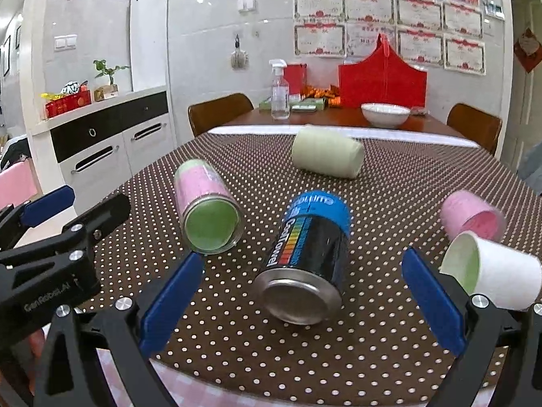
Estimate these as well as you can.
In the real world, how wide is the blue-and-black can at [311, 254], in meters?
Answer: 0.054 meters
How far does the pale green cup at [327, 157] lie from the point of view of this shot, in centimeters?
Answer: 38.5 centimeters
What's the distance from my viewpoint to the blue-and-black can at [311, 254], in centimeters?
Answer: 16.1 centimeters
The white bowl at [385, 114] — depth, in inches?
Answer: 27.9 inches
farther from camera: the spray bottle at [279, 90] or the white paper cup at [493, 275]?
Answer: The spray bottle
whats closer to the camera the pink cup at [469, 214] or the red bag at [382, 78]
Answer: The pink cup
